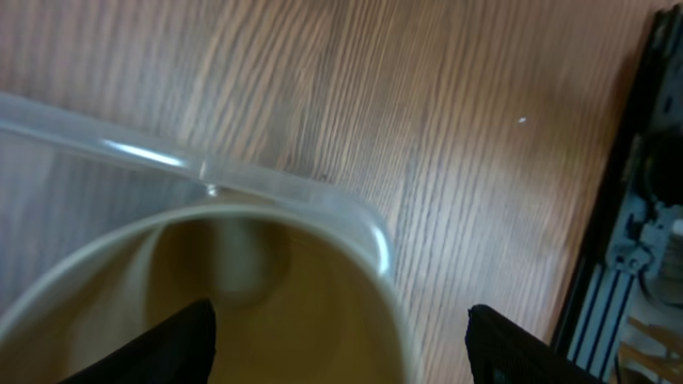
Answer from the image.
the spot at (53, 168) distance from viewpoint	8.1 in
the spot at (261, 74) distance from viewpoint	9.3 in
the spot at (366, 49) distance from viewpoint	10.0 in
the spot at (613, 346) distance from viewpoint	13.2 in
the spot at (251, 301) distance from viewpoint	9.2 in
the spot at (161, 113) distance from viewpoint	8.7 in
